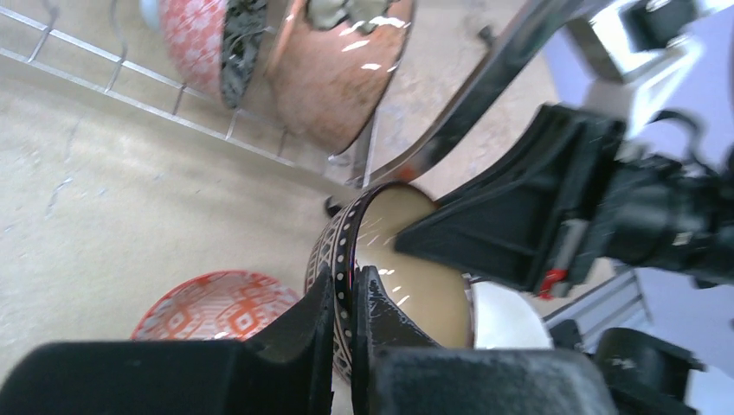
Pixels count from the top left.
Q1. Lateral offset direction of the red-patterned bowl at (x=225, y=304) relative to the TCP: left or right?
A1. left

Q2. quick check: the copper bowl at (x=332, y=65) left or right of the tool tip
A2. left

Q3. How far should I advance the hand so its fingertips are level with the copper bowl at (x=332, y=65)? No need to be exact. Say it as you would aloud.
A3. twelve centimetres

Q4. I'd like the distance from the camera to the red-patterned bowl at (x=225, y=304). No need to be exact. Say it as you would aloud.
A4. twenty-seven centimetres

